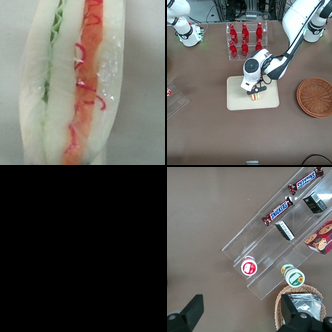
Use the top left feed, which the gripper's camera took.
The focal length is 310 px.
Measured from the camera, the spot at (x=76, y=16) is 15.3cm away.
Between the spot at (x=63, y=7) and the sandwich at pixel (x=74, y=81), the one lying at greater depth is the spot at (x=63, y=7).
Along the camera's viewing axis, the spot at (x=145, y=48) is 22.7cm out.
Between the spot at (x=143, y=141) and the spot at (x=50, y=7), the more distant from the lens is the spot at (x=143, y=141).
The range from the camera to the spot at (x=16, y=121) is 25.2cm.
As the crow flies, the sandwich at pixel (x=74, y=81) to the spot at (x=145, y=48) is 10.7cm.
